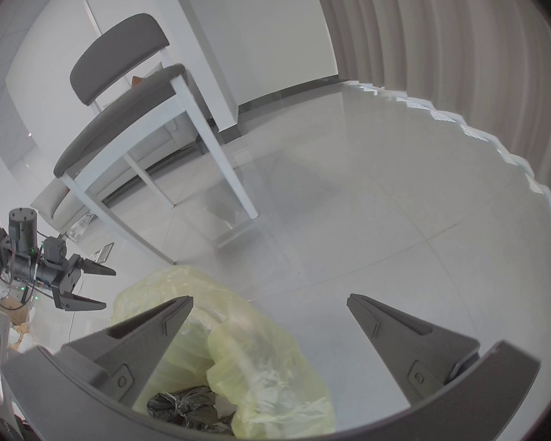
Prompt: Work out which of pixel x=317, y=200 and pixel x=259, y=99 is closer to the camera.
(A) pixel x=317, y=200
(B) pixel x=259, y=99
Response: A

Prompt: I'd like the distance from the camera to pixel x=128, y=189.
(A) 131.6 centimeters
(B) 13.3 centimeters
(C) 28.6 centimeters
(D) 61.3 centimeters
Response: A

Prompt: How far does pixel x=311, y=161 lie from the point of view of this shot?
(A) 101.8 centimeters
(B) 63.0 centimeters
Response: B

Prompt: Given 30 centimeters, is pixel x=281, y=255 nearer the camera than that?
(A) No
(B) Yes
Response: A

